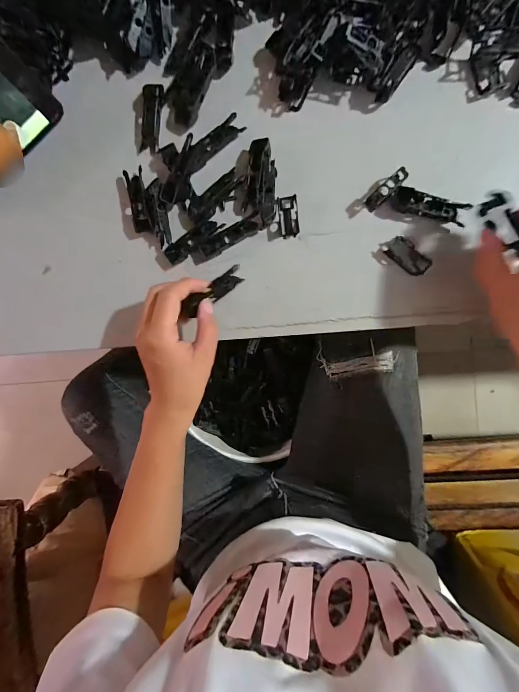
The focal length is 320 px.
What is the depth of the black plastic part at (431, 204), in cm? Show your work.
Opposite edges: (390, 203), (464, 225)
Physical size ≈ 7.1 cm
Size in the image = √((464 − 390)² + (225 − 203)²) = 77 px
Depth = focal length × physical size ÷ size in the image = 320 × 7.1 ÷ 77 = 29.5 cm
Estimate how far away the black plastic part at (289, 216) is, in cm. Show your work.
Opposite edges: (286, 196), (289, 237)
Physical size ≈ 4.1 cm
Size in the image = √((289 − 286)² + (237 − 196)²) = 41 px
Depth = focal length × physical size ÷ size in the image = 320 × 4.1 ÷ 41 = 32.0 cm
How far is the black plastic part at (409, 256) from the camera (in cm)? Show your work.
Opposite edges: (388, 241), (424, 274)
Physical size ≈ 4.5 cm
Size in the image = √((424 − 388)² + (274 − 241)²) = 49 px
Depth = focal length × physical size ÷ size in the image = 320 × 4.5 ÷ 49 = 29.4 cm
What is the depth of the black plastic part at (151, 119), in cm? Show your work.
Opposite edges: (153, 84), (150, 153)
Physical size ≈ 7.0 cm
Size in the image = √((153 − 150)² + (153 − 84)²) = 69 px
Depth = focal length × physical size ÷ size in the image = 320 × 7.0 ÷ 69 = 32.5 cm
